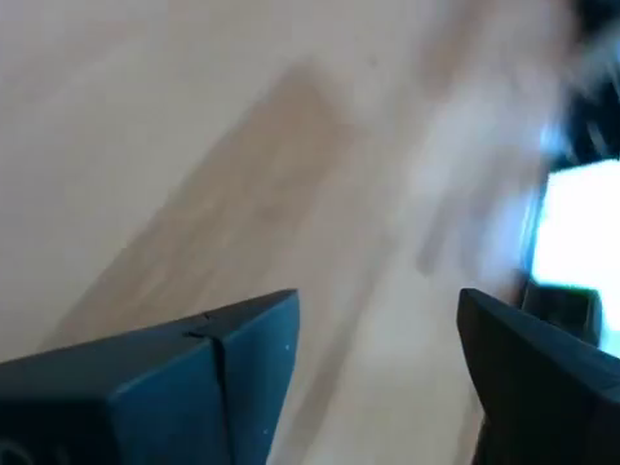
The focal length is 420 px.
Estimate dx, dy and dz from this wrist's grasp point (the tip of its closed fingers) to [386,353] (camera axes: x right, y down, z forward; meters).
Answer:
(0.021, 0.040, 0.098)

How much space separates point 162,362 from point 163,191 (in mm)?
97

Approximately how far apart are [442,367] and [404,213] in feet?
0.305

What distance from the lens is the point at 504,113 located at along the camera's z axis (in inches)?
12.87

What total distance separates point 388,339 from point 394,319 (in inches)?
0.42

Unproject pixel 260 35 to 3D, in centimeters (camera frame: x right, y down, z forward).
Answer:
(-2.0, -8.0, 17.2)

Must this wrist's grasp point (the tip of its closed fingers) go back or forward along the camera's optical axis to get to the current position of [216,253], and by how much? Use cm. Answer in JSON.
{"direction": "forward", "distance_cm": 4.2}

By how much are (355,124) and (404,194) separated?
49 mm

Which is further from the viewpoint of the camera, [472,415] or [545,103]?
[545,103]

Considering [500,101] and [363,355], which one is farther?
[500,101]

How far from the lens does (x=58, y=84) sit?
123 millimetres

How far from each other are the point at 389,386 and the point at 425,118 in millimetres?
155

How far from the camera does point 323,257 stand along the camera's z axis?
0.184m

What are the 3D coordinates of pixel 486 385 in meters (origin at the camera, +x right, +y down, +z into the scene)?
(0.038, 0.033, 0.087)

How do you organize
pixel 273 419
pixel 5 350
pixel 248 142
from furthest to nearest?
pixel 248 142
pixel 5 350
pixel 273 419

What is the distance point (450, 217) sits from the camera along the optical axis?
0.257 m

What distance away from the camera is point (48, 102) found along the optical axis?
12.1 cm

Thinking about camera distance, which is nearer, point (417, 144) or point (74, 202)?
point (74, 202)

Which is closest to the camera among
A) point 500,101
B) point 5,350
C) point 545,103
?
point 5,350

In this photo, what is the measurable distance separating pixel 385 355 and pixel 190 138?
0.444 feet

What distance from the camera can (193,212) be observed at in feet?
0.479

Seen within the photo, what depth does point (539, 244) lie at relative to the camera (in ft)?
1.146

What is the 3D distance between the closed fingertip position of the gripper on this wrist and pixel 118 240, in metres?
0.080

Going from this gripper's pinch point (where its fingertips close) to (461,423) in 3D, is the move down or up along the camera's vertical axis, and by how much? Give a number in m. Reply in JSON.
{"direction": "down", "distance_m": 0.097}

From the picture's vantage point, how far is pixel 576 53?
0.483m

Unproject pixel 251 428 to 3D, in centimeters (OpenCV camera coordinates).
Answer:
(-1.0, 3.3, 7.2)

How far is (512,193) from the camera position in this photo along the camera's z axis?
12.76 inches
